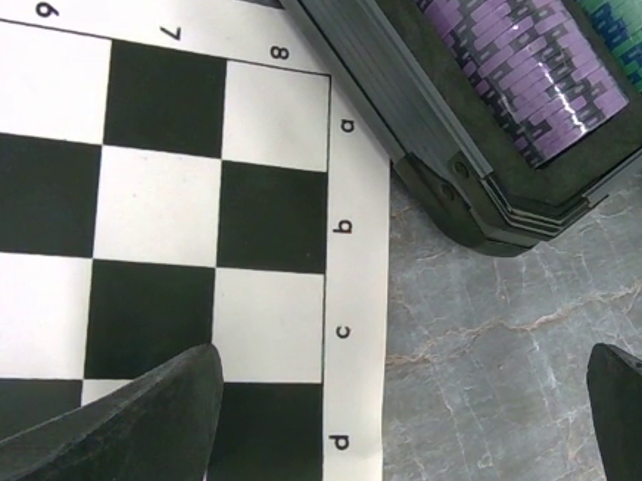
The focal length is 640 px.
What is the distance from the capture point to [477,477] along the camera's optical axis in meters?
0.220

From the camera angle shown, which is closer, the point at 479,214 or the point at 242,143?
the point at 479,214

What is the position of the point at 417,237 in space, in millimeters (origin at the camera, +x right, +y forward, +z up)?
(36, 235, 1)

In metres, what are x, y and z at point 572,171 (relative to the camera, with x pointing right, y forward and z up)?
(0.077, 0.188, 0.021)

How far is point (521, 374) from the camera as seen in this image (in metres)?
0.232

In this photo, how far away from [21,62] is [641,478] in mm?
211

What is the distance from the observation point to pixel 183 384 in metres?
0.127

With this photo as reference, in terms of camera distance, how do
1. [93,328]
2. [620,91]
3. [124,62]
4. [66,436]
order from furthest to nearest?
[124,62] > [93,328] > [620,91] > [66,436]

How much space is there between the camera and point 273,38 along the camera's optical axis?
0.779ft

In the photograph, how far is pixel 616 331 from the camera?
0.245 metres

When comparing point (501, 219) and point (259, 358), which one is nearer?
point (501, 219)

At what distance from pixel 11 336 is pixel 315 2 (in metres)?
0.138

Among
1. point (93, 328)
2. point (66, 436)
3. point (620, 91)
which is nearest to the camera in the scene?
point (66, 436)

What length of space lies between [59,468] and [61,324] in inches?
4.93

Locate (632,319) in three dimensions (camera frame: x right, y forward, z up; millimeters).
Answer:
(129, 248, -33)

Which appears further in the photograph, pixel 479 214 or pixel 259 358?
pixel 259 358

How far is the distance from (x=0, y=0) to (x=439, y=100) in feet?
0.467

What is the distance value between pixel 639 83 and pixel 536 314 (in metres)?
0.092

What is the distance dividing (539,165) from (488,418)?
98 millimetres

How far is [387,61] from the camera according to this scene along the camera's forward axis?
193 millimetres

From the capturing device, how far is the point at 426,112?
7.43 inches

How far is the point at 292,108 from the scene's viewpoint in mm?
233

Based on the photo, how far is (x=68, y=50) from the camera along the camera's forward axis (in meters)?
0.221
